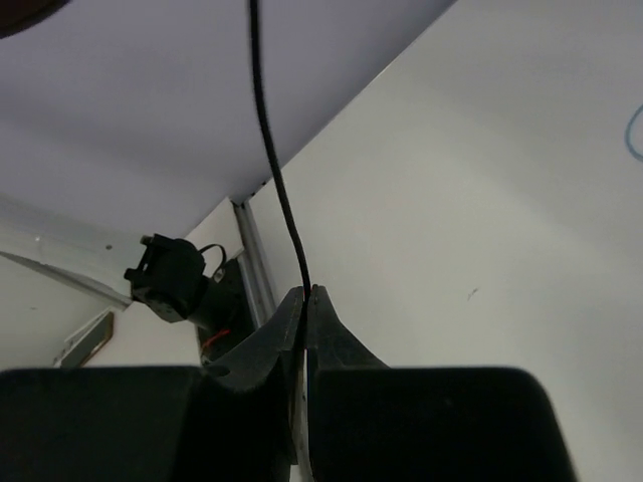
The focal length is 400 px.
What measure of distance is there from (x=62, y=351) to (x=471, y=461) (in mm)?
1057

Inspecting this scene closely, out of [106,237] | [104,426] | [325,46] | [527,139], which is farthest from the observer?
[325,46]

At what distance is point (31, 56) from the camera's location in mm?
566

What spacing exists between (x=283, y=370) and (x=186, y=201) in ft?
2.41

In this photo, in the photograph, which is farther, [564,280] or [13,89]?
[13,89]

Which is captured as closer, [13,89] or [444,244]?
[444,244]

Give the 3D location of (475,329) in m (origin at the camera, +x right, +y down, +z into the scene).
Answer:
(0.124, 0.070, 0.322)

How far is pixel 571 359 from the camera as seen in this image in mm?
268

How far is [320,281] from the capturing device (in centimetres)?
47.2

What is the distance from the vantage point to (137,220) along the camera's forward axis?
74.9 centimetres

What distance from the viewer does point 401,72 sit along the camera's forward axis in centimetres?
61.2

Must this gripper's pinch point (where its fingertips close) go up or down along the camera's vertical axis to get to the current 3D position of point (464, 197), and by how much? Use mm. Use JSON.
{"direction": "up", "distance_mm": 66}

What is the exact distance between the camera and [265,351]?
8.6 centimetres

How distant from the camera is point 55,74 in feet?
1.92

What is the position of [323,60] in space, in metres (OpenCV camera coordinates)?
(-0.001, -0.315, 0.679)

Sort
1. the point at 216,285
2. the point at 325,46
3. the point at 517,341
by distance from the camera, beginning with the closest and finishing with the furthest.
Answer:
1. the point at 517,341
2. the point at 216,285
3. the point at 325,46

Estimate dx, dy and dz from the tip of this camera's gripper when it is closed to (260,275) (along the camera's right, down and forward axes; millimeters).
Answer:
(-82, 25, 405)

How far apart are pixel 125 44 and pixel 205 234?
327 millimetres

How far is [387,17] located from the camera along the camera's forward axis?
2.192ft

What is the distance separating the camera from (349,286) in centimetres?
43.9

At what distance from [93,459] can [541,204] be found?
38.1 cm

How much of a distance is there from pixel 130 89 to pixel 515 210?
0.59 metres

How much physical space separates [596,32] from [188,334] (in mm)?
635

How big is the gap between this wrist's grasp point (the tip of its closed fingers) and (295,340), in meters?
0.06

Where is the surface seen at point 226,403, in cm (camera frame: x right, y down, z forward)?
(-1.0, 1.7, 4.1)

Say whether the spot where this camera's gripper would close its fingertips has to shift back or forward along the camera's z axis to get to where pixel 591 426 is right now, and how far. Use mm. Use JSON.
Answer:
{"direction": "forward", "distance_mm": 93}

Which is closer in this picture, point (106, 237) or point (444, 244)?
point (444, 244)
